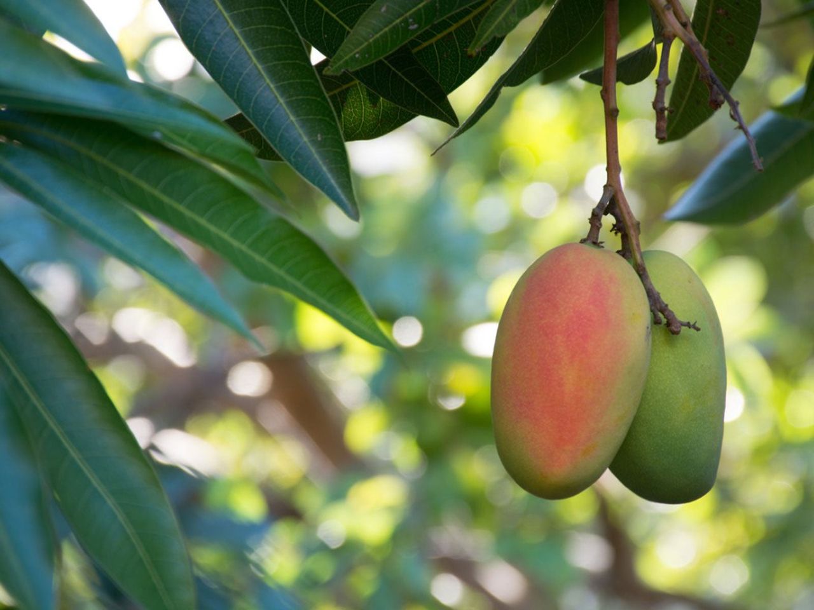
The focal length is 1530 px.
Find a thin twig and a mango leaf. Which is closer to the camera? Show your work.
Thin twig: at (662, 87), depth ≈ 68.3 cm
Mango leaf: at (628, 67), depth ≈ 80.1 cm
Depths: 68.3 < 80.1
Closer: thin twig
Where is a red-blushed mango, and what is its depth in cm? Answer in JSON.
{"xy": [567, 368], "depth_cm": 66.2}
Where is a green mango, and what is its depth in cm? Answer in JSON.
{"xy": [679, 397], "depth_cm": 69.4}
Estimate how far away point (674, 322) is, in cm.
68.8
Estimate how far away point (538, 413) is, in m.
0.67
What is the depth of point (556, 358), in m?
0.67
